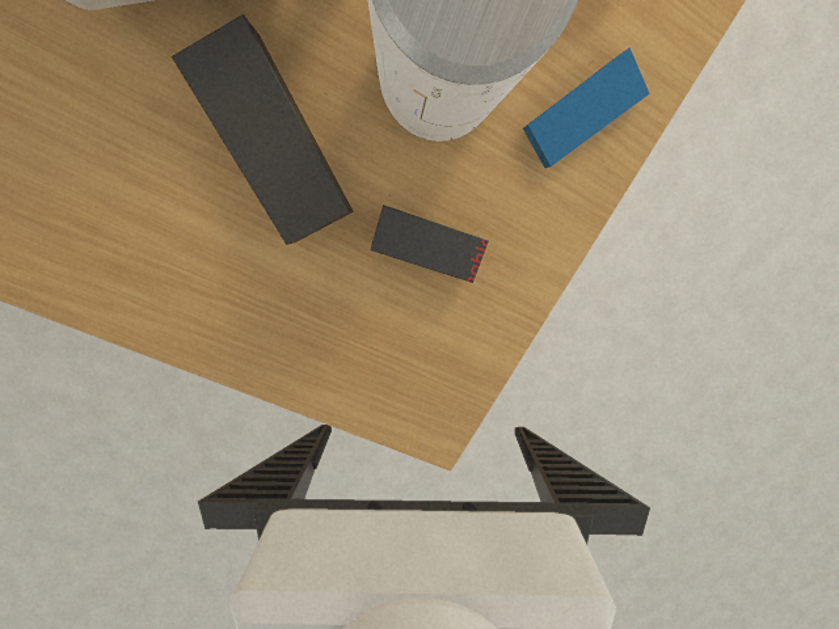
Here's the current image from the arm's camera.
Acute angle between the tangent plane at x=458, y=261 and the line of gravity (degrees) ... 90 degrees
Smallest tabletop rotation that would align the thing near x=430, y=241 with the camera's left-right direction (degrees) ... 18 degrees
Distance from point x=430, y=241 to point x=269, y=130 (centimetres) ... 11.2 cm
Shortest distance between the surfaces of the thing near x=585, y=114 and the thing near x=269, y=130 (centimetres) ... 12.4 cm
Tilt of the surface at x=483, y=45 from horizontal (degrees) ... 0 degrees
